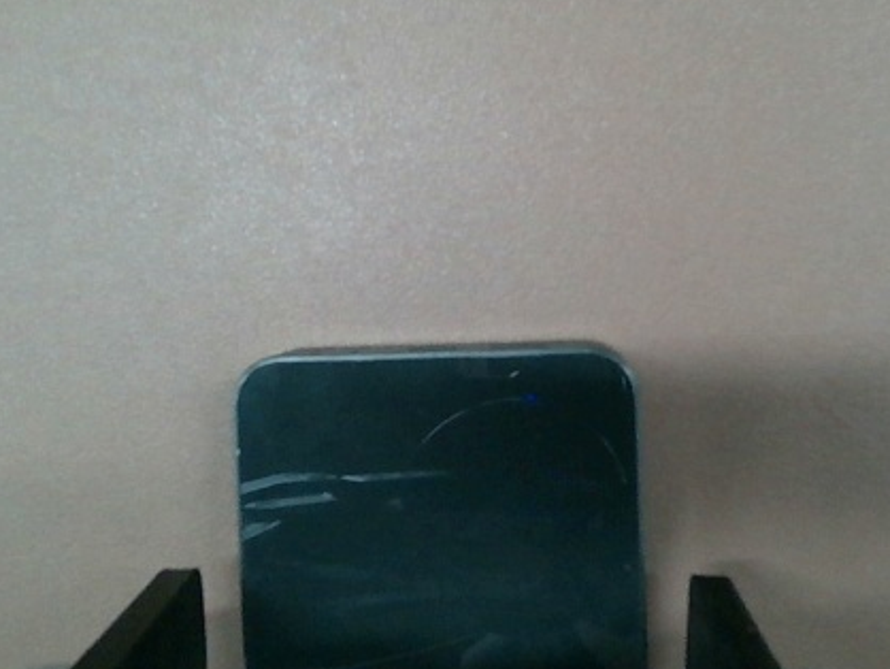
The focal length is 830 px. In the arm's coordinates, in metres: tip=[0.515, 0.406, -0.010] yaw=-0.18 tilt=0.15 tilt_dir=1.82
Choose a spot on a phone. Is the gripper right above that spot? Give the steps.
Phone: pixel (441, 572)
Where the gripper would land: (453, 595)
Offset right in the image ≈ 0.000 m
Offset up in the image ≈ 0.010 m
Image right, in the arm's axes = (cos(yaw), sin(yaw)) = (cos(-0.18), sin(-0.18)) = (0.984, -0.179)
Image up, in the arm's axes = (-sin(yaw), cos(yaw)) = (0.179, 0.984)
Move = offset right × image right + offset up × image up = 0.000 × (0.984, -0.179) + 0.010 × (0.179, 0.984) = (0.002, 0.010) m
Goal = tip + move = (0.515, 0.406) + (0.002, 0.010) = (0.517, 0.416) m
Length of the move = √(0.002² + 0.010²) = 0.010 m
Lined up (within 0.02 m)? 0.010 < 0.02, so yes
